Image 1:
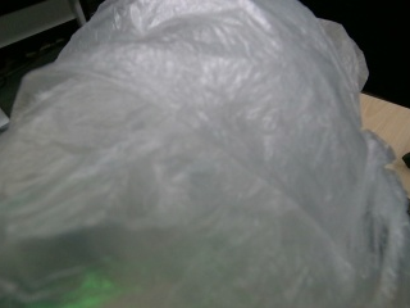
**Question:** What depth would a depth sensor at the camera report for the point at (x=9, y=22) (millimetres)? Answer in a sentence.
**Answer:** The point at (x=9, y=22) lies at roughly 1532 mm from the camera.

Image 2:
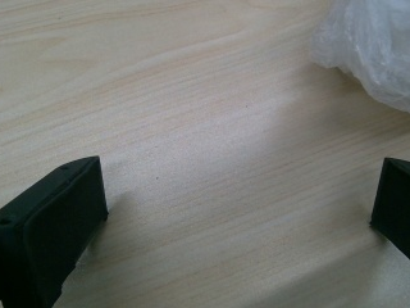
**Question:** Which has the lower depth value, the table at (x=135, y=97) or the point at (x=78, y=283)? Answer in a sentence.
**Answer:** For the table at (x=135, y=97) versus the point at (x=78, y=283), closer to the camera is the point at (x=78, y=283).

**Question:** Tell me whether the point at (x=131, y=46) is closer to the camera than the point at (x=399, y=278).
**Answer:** No.

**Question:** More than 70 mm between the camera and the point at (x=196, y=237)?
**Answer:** Yes.

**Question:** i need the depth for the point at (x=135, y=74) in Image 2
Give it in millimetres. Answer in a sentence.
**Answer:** From the lens, the point at (x=135, y=74) in Image 2 is about 130 mm away.

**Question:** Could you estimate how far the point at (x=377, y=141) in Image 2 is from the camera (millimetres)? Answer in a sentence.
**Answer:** The depth at the point at (x=377, y=141) in Image 2 is 112 mm.

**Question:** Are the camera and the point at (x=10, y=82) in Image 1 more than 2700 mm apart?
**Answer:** No.

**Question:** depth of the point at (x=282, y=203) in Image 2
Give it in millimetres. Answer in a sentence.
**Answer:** From where the picture was taken, the point at (x=282, y=203) in Image 2 is about 102 mm away.

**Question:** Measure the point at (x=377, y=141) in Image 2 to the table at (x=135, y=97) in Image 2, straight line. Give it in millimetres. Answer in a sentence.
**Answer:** The direct distance between the point at (x=377, y=141) in Image 2 and the table at (x=135, y=97) in Image 2 works out to 104 mm.

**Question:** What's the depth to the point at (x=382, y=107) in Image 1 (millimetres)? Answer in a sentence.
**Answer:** In camera coordinates, the point at (x=382, y=107) in Image 1 has a depth of 478 mm.

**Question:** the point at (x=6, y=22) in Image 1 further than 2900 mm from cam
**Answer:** No.

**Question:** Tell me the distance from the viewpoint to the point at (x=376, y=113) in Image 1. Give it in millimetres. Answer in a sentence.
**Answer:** The camera sees the point at (x=376, y=113) in Image 1 at a depth of 467 mm.

